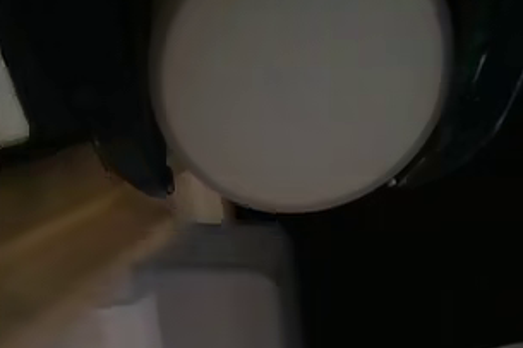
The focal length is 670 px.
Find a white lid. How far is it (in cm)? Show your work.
Position in the image: (302, 43)
Endpoints: (154, 88), (448, 49)
Size in the image = sqrt((448 - 154)^2 + (88 - 49)^2) = 297 px
True size ≈ 3.0 cm
Distance from the camera = focal length * true size / size in the image = 670 * 3.0 / 297 = 6.8 cm
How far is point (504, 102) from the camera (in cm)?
7.9
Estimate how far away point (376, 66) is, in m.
0.068
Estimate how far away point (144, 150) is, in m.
0.081
